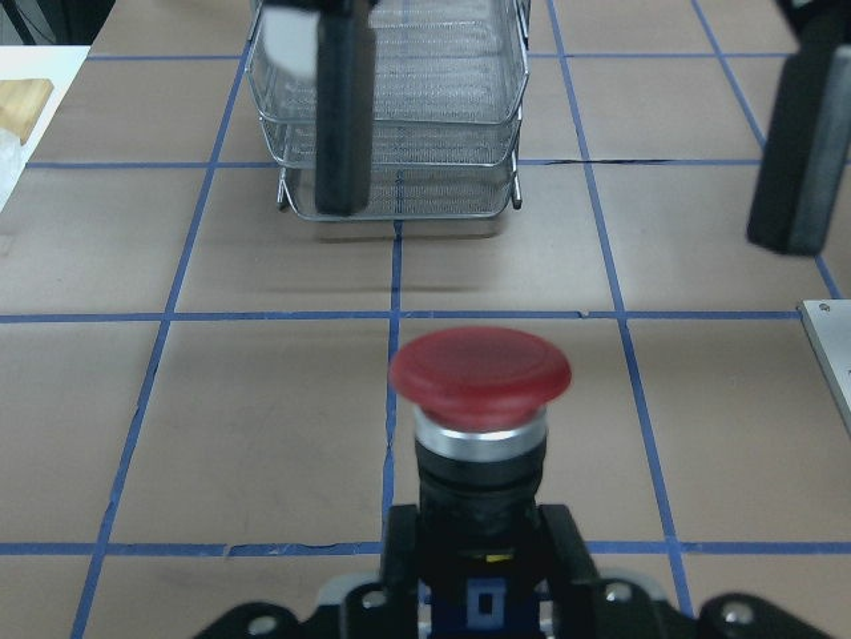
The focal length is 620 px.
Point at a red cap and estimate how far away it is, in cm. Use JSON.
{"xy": [480, 378], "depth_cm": 12.2}
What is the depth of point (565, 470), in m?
0.552
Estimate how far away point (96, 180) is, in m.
0.768
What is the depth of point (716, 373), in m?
0.610
